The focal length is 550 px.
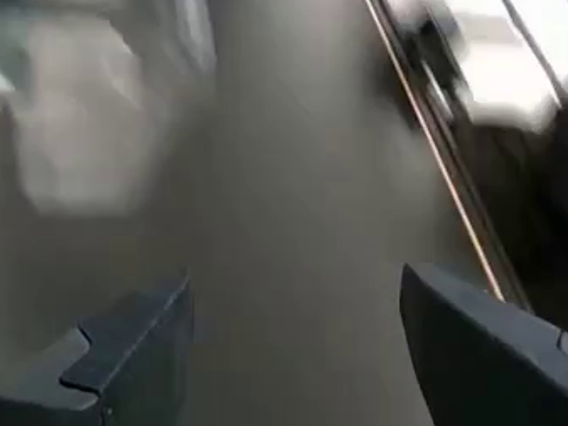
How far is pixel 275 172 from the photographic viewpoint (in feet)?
1.286

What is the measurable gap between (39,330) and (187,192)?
0.125m

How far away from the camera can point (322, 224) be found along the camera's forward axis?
0.385 meters

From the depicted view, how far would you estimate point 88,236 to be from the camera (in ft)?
1.037

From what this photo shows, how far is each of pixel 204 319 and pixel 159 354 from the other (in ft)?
0.811

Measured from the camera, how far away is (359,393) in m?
0.334

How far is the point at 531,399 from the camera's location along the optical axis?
0.068 meters

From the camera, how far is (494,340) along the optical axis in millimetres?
75

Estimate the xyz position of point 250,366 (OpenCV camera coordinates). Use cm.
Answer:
(-2.0, 8.8, 31.6)

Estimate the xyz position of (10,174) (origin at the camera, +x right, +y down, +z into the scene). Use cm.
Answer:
(-16.4, -2.3, 31.6)

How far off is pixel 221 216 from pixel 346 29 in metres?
0.247

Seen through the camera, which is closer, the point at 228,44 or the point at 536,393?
the point at 536,393

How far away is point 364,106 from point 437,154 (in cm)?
7.2

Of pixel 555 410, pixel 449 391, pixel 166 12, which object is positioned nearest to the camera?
pixel 555 410

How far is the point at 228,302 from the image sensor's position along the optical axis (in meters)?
0.330

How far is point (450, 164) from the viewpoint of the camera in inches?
18.29

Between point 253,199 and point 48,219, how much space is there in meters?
0.133

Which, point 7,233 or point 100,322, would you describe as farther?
point 7,233

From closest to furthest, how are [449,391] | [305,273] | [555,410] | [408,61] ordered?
[555,410] < [449,391] < [305,273] < [408,61]

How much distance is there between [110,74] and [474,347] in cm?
35.5

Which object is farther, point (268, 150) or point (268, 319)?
point (268, 150)

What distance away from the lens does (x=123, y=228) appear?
327 millimetres

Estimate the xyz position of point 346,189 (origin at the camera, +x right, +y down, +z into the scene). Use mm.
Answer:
(45, -18, 409)
